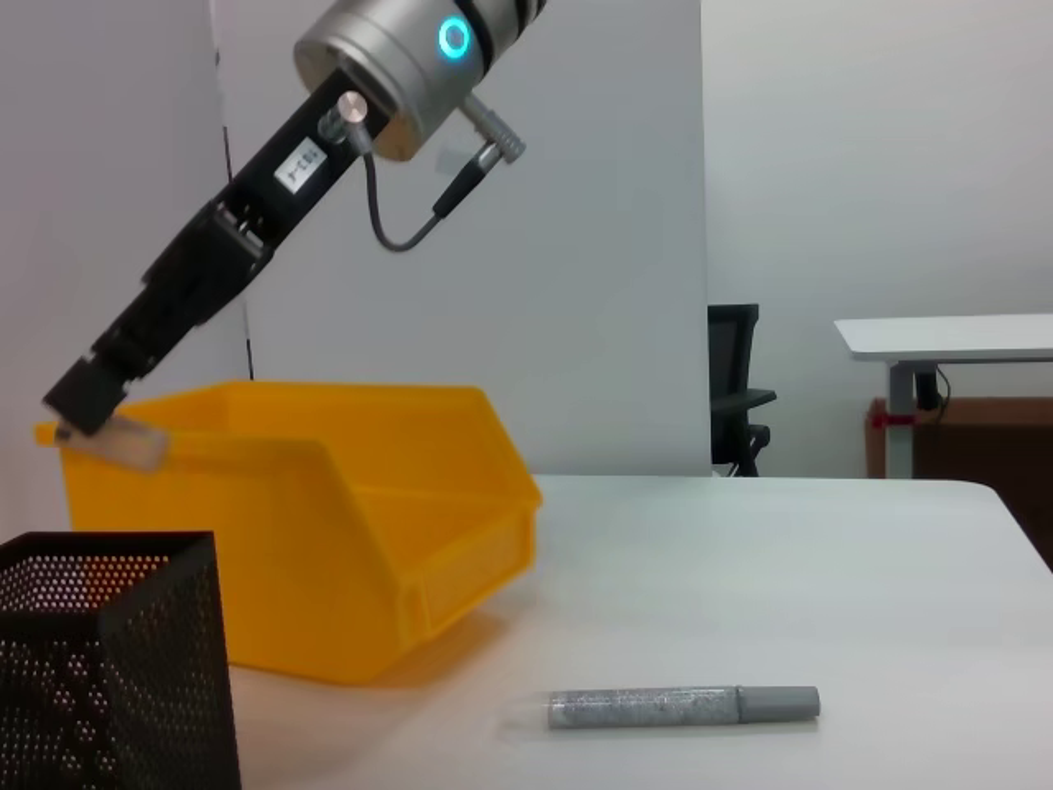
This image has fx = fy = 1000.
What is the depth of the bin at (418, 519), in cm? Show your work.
Real size: about 23.1 cm
Opposite edges: (74, 527), (531, 538)
Size in the image = sqrt((531 - 74)^2 + (538 - 527)^2) = 457 px
Depth = focal length * real size / size in the image = 1000 * 23.1 / 457 = 50.5 cm
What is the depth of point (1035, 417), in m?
2.20
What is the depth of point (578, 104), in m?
0.79
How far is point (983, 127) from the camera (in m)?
2.46
